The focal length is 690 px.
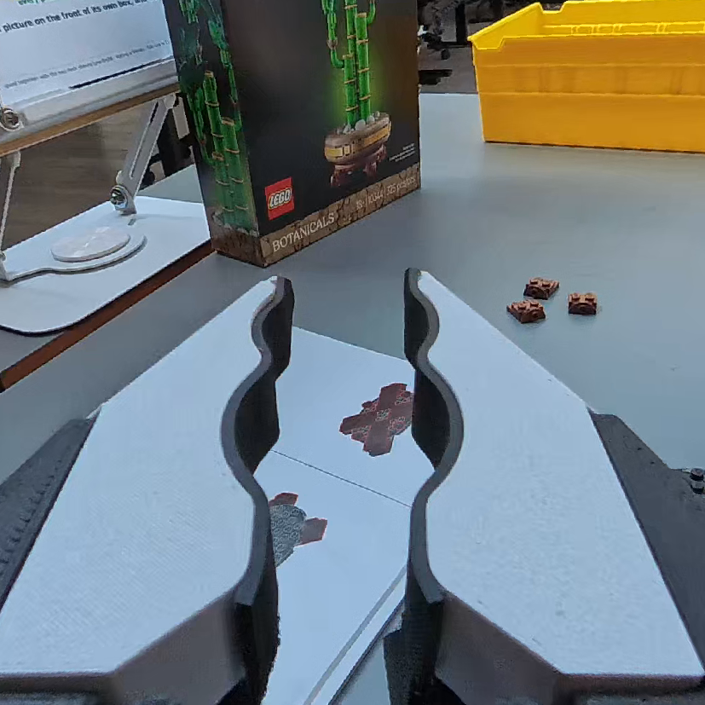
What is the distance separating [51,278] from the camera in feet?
1.737

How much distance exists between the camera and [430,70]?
4.572m

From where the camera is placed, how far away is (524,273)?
1.522 feet

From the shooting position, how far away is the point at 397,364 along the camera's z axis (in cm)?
38.5

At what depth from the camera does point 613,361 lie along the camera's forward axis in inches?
14.53
